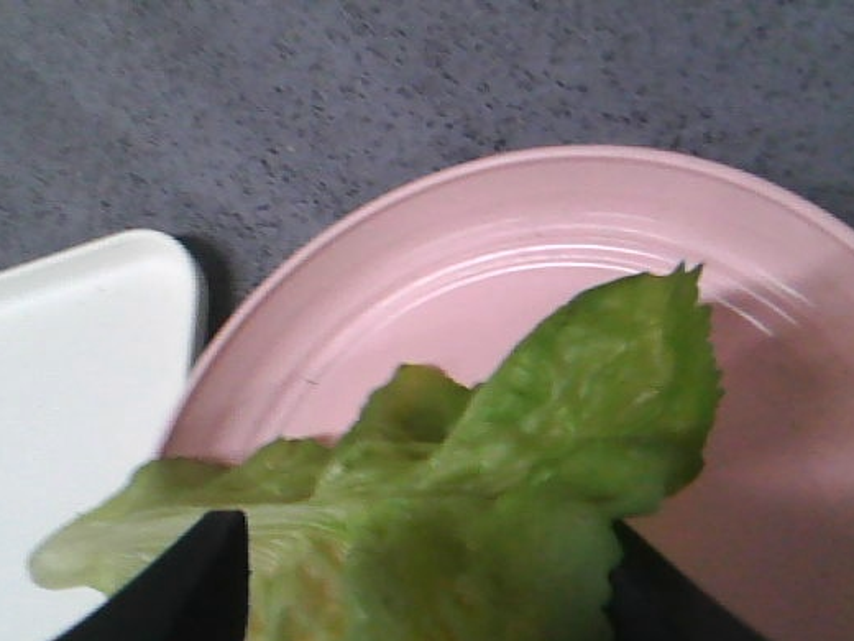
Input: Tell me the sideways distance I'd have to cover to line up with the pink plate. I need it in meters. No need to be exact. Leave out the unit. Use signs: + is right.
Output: +0.08
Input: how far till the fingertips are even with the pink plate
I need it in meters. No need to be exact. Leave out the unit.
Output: 0.05
